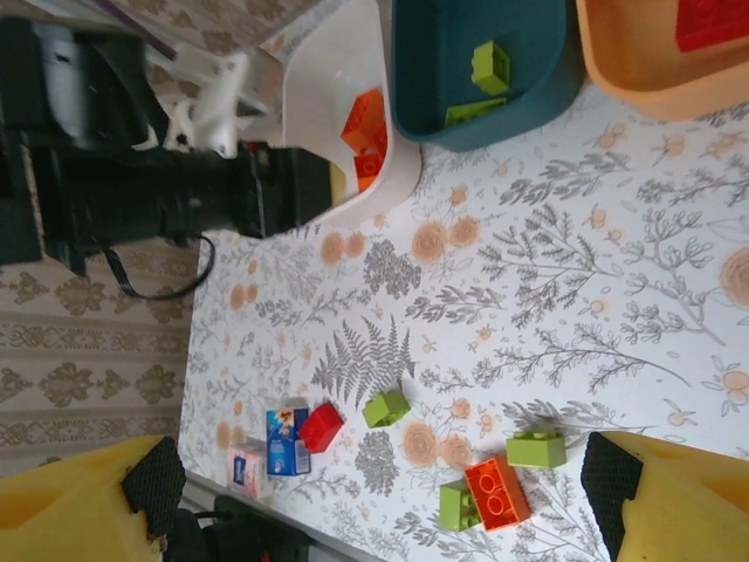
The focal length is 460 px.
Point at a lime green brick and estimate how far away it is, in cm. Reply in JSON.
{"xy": [531, 450], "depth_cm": 32.4}
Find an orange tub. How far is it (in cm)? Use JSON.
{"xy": [636, 61], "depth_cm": 34.0}
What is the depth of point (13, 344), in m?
0.654
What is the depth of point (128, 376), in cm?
76.7
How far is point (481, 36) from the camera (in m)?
0.447
